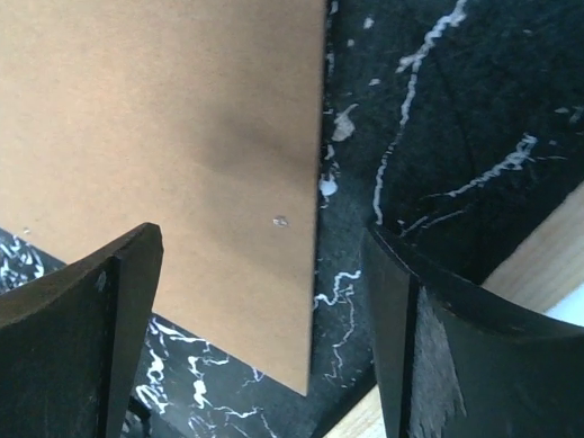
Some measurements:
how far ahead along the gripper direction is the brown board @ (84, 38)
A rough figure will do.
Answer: 6 centimetres.
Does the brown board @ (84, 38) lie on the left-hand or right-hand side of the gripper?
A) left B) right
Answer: A) left
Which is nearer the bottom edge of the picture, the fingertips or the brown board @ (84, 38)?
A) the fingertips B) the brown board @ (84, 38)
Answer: A) the fingertips
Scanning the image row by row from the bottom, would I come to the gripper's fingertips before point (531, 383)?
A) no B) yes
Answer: A) no
